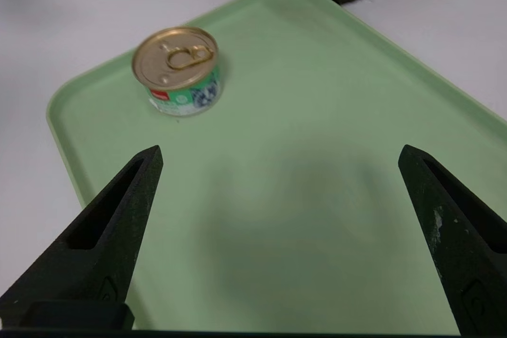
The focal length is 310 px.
**The can: how wide? Roughly is fine.**
The can: about 6 cm.

**Of the can and the tray, which one is farther from the camera?**
I think the can.

**Checking: how far is the gold pull-tab lid at column 200, row 53 from my camera right now? Roughly is fine.**
I'd estimate 24 cm.

